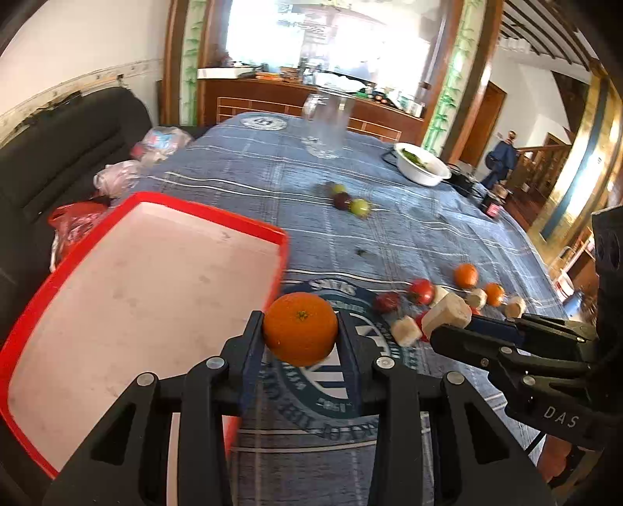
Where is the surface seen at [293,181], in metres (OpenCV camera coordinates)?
(-0.010, -0.114, 0.361)

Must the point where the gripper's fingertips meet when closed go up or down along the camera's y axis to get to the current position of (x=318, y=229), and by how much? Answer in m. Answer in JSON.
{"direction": "up", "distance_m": 0.068}

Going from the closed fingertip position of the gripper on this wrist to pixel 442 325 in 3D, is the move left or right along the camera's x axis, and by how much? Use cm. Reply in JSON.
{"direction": "right", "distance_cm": 8.2}

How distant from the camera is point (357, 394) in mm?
68

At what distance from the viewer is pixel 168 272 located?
204mm

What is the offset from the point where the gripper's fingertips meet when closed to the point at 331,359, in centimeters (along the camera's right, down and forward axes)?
(2.7, 5.2, 5.4)

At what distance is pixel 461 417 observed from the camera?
45 millimetres

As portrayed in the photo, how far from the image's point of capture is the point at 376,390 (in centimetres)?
6.6

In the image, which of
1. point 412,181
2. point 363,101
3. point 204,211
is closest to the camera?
point 204,211

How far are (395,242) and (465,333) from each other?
230mm

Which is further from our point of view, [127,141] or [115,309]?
[127,141]

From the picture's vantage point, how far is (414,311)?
234 millimetres

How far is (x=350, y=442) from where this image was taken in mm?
135

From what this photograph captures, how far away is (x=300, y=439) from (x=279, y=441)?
1.5 centimetres

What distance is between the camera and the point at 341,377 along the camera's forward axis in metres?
0.17

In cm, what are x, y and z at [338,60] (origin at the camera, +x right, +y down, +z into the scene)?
(20.9, -103.9, 95.6)

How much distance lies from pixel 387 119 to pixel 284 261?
114.7 cm

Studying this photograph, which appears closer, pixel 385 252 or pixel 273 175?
pixel 385 252

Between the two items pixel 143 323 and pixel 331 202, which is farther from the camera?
pixel 331 202

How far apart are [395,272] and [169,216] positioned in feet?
0.91

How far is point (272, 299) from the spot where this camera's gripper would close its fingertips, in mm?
57

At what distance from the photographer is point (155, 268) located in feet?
0.67

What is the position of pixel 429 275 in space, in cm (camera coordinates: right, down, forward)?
(16.9, 2.7, 28.0)

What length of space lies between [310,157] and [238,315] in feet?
1.24

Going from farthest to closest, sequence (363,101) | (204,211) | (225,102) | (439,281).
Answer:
(225,102)
(363,101)
(439,281)
(204,211)

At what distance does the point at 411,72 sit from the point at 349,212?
1.27 metres

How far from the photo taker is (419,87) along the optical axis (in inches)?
38.76
